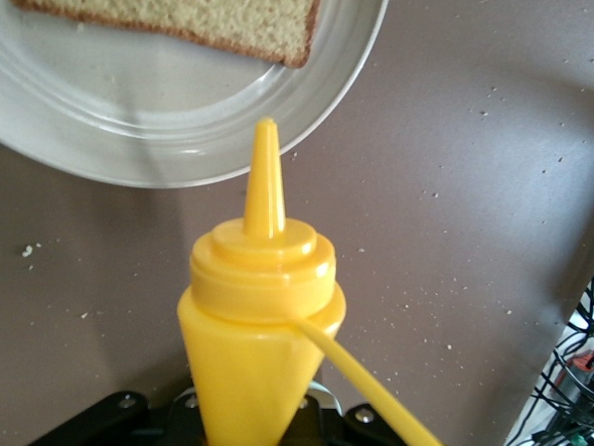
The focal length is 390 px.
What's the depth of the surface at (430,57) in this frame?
24.6 cm
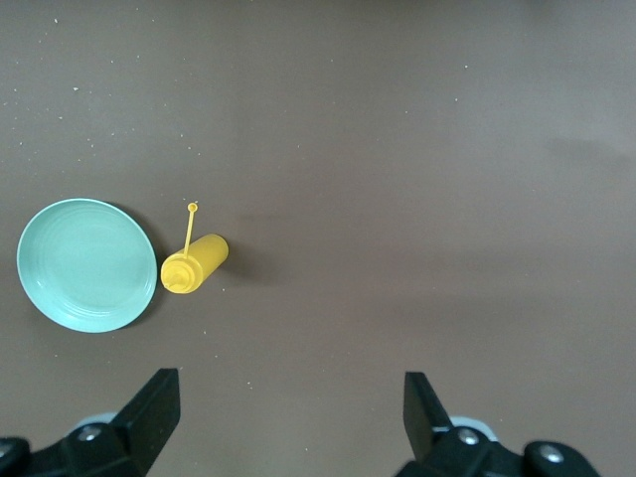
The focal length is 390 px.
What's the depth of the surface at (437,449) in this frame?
10.1 cm
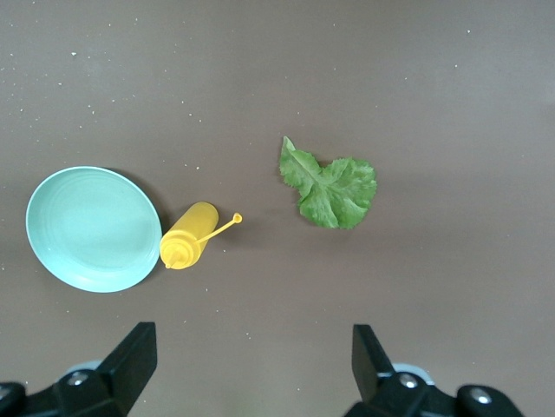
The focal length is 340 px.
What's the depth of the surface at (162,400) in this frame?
61.5 cm
